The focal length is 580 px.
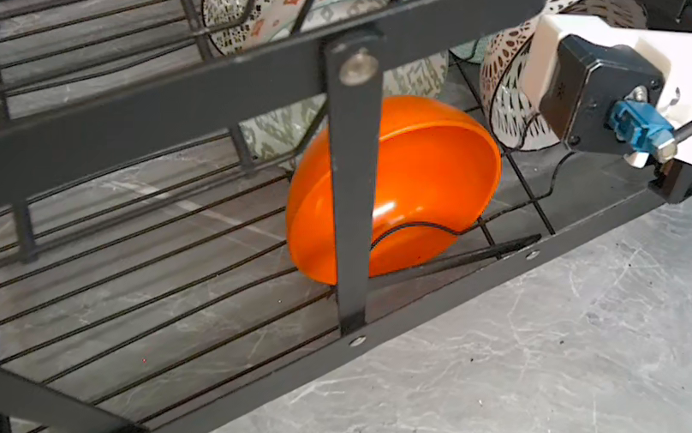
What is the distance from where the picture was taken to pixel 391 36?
13.6cm

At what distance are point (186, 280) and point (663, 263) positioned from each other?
0.942 feet

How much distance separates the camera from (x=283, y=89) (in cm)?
13.6

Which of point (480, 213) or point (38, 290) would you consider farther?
point (38, 290)

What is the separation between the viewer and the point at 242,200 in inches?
14.66

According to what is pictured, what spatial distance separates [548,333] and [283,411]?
151 millimetres

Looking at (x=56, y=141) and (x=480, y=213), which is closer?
(x=56, y=141)

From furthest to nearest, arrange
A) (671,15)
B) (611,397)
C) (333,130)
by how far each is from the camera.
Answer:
1. (611,397)
2. (671,15)
3. (333,130)

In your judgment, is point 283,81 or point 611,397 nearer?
point 283,81

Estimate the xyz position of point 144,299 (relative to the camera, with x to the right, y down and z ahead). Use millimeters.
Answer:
(-101, 39, 355)

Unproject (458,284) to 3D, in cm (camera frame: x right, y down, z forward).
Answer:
(6.5, 3.5, 32.7)

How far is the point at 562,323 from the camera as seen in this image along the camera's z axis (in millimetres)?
334

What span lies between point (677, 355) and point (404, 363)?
0.17 meters

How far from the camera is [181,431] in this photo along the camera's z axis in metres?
0.31

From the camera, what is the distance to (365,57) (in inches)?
5.30

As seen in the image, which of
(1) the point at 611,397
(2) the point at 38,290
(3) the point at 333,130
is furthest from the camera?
(2) the point at 38,290

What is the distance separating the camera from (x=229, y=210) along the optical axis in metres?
0.37

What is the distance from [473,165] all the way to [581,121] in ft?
0.37

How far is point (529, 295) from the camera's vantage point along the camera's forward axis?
34.1cm

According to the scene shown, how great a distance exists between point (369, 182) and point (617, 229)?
0.24 metres

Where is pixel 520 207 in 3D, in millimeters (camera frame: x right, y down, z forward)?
(111, -5, 356)

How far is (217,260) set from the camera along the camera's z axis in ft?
1.18

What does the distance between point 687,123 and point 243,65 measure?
0.17m
